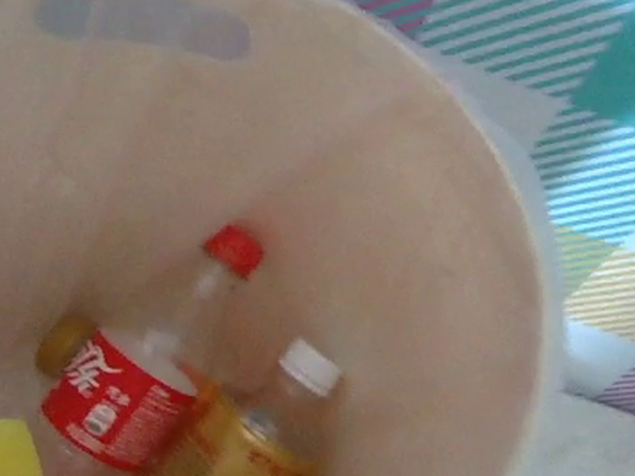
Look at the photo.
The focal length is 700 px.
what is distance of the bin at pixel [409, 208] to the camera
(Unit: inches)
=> Approximately 11.3 inches.
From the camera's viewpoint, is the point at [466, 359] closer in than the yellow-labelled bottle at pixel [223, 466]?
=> yep
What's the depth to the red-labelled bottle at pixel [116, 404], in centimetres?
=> Looks like 34.5 centimetres.
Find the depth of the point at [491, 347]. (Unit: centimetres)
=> It's roughly 23.9 centimetres from the lens.
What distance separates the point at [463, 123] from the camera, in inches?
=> Roughly 10.1 inches.
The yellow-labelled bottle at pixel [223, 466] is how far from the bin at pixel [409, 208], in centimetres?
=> It's about 15.2 centimetres.
